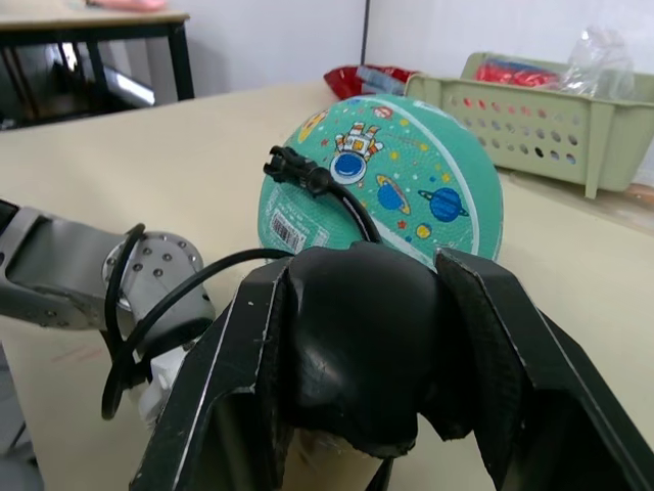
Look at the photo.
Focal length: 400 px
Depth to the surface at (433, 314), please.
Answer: about 74mm
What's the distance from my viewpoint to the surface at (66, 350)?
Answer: about 282mm
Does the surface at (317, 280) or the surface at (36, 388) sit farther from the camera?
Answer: the surface at (36, 388)
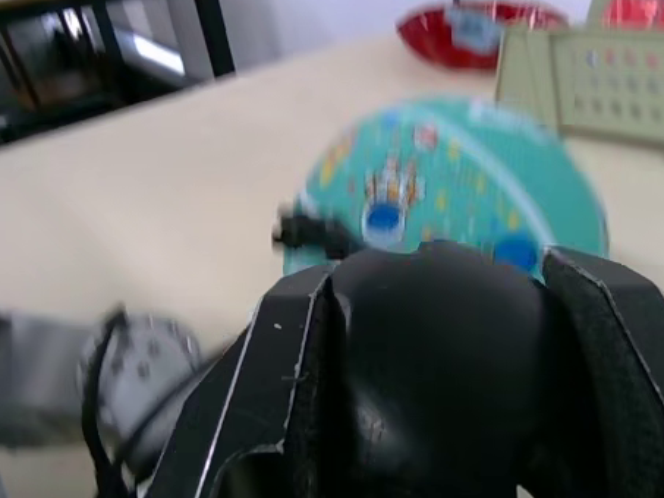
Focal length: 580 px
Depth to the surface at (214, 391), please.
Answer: about 65mm
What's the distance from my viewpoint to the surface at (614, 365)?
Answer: about 65mm
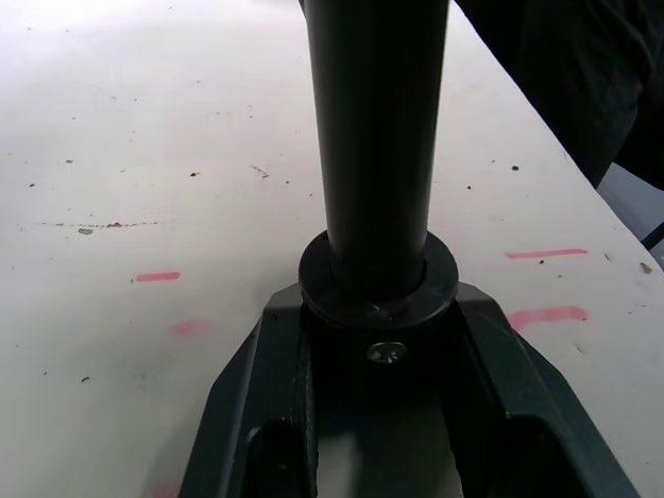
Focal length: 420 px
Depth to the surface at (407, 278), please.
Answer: about 69mm
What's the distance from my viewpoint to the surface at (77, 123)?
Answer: about 161mm
